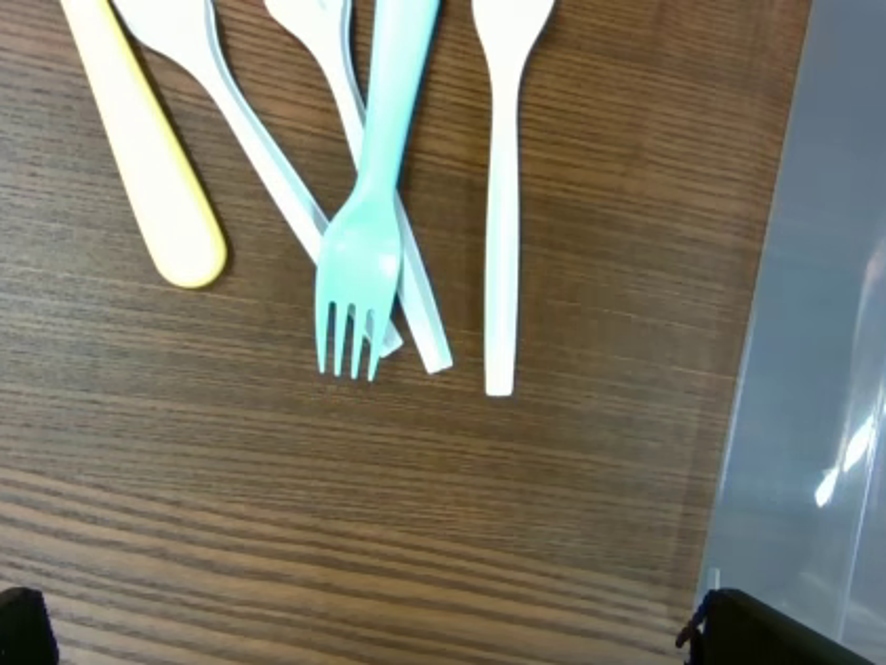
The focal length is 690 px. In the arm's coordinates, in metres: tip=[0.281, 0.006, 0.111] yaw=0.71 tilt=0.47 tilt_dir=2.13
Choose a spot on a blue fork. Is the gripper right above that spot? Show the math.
Blue fork: pixel (363, 240)
Where the gripper would land: (346, 487)
Offset right in the image ≈ 0.003 m
Offset up in the image ≈ 0.076 m
Image right, in the arm's axes = (cos(yaw), sin(yaw)) = (cos(0.71), sin(0.71)) = (0.758, 0.652)
Image up, in the arm's axes = (-sin(yaw), cos(yaw)) = (-0.652, 0.758)
Move = offset right × image right + offset up × image up = 0.003 × (0.758, 0.652) + 0.076 × (-0.652, 0.758) = (-0.047, 0.060) m
Target = tip + move = (0.281, 0.006) + (-0.047, 0.060) = (0.234, 0.066) m
Length of the move = √((-0.047)² + 0.060²) = 0.076 m
Lined up (within 0.02 m)? 0.076 ≥ 0.02, so no
